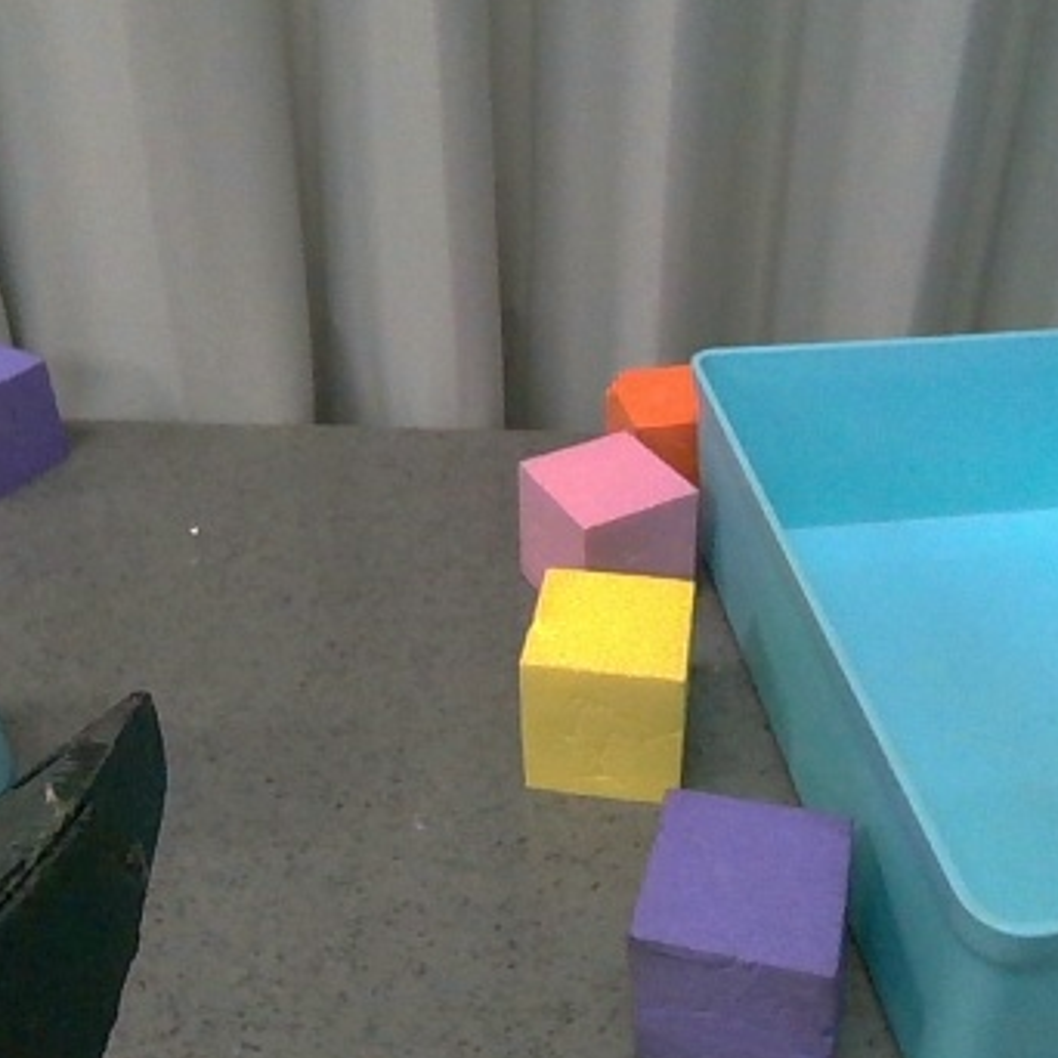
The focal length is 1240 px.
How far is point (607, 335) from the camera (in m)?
0.732
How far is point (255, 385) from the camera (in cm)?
71.7
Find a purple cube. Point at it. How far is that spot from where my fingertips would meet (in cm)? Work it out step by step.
Where the fingertips would meet: at (639, 728), depth ≈ 10.0 cm
Purple cube: at (740, 941), depth ≈ 33.9 cm
Ahead = object depth - fingertip depth = 33.9 - 10.0 = 23.9 cm
Right of the fingertips ≈ 4.7 cm
Down from the fingertips ≈ 11.3 cm
Distance = sqrt(ahead^2 + right^2 + down^2) = sqrt(23.9^2 + 4.7^2 + 11.3^2) = 26.9 cm
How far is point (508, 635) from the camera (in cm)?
55.0
